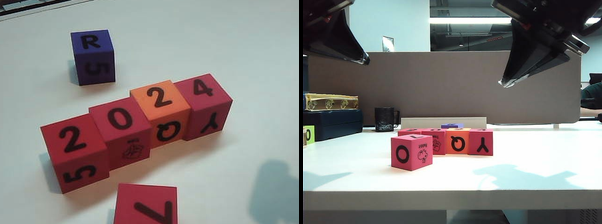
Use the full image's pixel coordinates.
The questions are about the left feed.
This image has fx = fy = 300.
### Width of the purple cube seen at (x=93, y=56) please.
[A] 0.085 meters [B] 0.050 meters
B

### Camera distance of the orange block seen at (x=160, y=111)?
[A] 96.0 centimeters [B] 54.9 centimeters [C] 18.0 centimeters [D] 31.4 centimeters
D

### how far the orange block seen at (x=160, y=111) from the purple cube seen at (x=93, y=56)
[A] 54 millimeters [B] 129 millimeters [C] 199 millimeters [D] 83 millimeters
B

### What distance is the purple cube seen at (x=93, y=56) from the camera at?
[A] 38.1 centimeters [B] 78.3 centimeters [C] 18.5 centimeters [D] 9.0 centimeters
A

